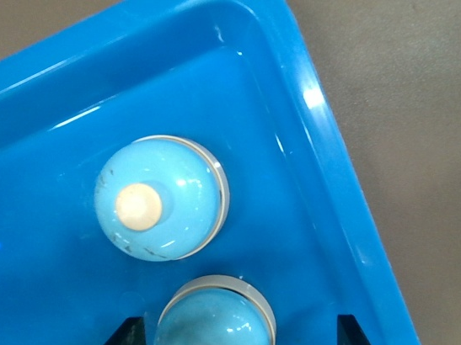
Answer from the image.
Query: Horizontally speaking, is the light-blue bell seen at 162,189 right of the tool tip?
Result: No
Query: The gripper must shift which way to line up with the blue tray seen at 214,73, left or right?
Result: Left
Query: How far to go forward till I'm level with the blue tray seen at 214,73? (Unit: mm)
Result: 19 mm
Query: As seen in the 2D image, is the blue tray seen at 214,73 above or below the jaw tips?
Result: Above
